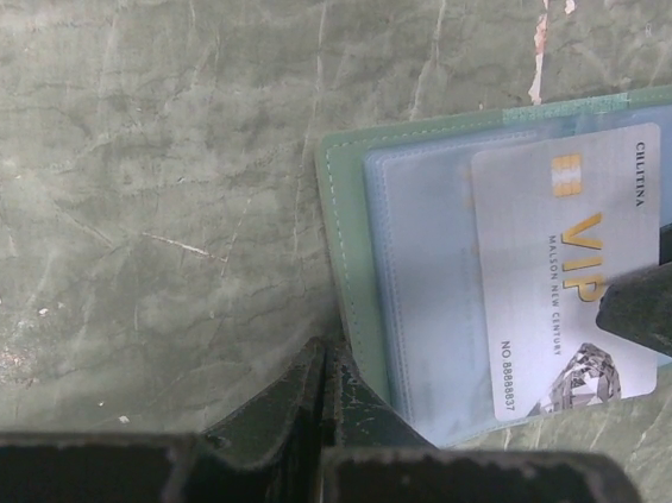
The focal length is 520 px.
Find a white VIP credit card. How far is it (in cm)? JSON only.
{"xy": [560, 262], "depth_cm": 15.2}
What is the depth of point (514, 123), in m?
0.151
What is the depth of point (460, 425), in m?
0.165
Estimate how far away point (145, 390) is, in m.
0.141
